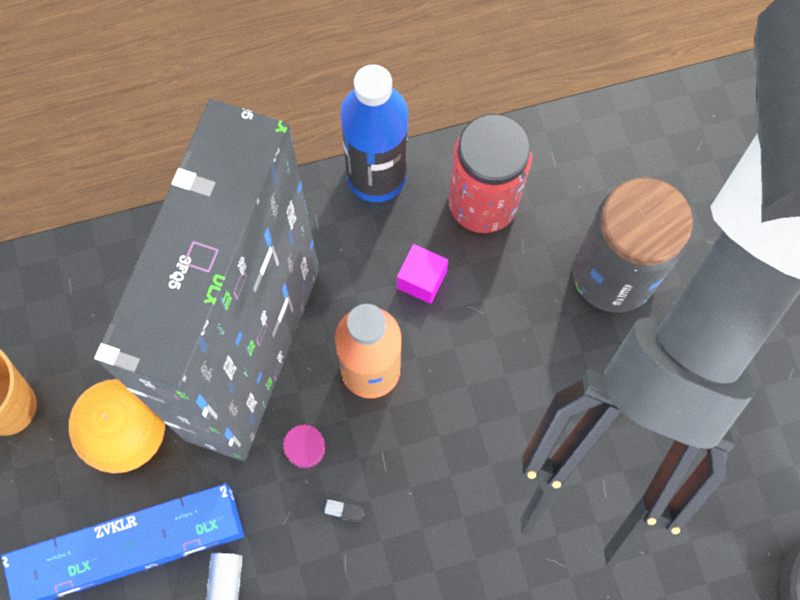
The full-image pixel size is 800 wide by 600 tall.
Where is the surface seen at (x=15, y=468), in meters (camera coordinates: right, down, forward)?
(-0.343, 0.150, 0.961)

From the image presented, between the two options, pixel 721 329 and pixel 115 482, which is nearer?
pixel 721 329

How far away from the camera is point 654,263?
2.877 ft

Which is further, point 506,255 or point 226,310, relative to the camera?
point 506,255

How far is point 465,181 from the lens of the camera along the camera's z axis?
0.931 meters

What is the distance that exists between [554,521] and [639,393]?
0.435 m

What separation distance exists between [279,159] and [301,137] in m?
1.074

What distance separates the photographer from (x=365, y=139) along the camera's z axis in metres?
0.911

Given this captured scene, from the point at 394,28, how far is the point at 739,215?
1.427 meters

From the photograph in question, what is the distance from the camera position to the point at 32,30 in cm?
184.2

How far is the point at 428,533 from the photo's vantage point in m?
0.946

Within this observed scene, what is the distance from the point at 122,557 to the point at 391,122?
16.87 inches

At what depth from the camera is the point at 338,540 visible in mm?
944

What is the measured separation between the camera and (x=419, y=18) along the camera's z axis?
6.078ft

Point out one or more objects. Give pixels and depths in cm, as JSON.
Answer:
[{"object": "jar", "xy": [632, 244], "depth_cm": 87.2}, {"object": "bottle", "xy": [375, 136], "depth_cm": 90.7}]

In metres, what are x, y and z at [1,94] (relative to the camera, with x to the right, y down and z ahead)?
(-0.668, -0.344, 1.806)

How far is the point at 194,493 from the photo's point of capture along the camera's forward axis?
3.016 ft

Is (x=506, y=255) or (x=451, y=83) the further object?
(x=451, y=83)
